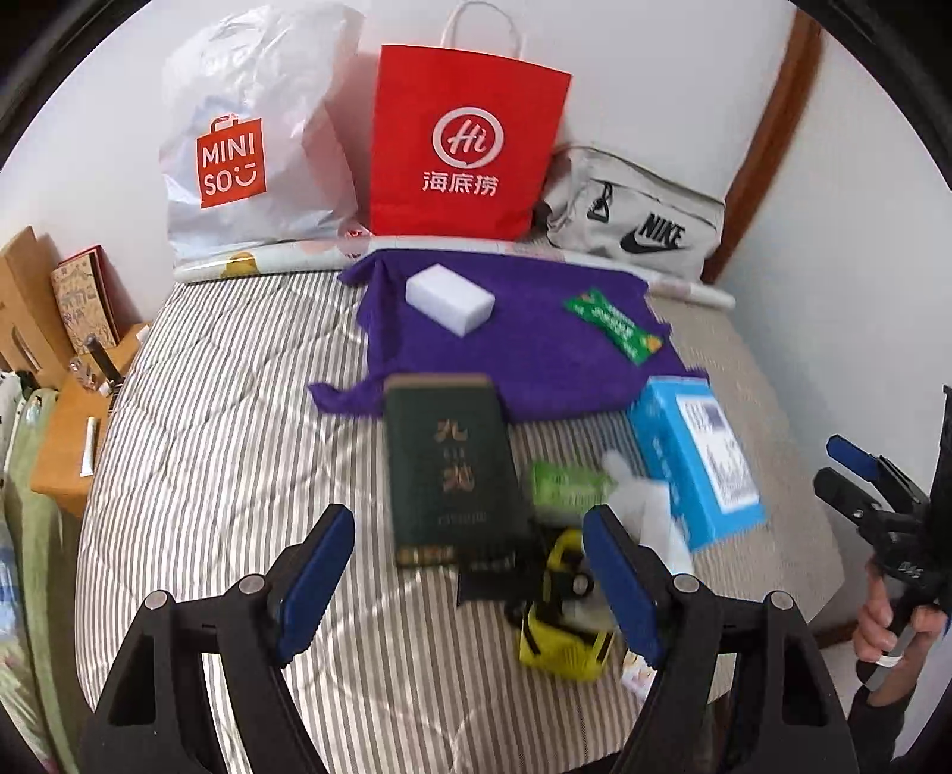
A list sorted from nearest to farthest from the camera puts the dark green book before the green packet near (x=593, y=307). Is that order correct or wrong?
a) wrong
b) correct
b
Suppose the picture is shown in a mirror. Does the blue box near (x=685, y=439) then appear on the left?
a) no
b) yes
b
If a robot that mixes up left and right were told to grab the one on the left in this view, which of the white sponge or the green packet near (x=593, y=307) would it grab?
a) the white sponge
b) the green packet
b
Would the lens need a shorter focus distance for the white sponge than for the dark green book?
a) no
b) yes
a
If the aim is to nudge the green packet near (x=593, y=307) so it ends up nearer the white sponge, should the gripper contact the green packet near (x=593, y=307) on its left or right side from the camera's perspective?
a) right
b) left
a
If the photo were rotated 90 degrees clockwise, which would be further left: the green packet near (x=593, y=307) or the dark green book?
a) the dark green book
b) the green packet
a
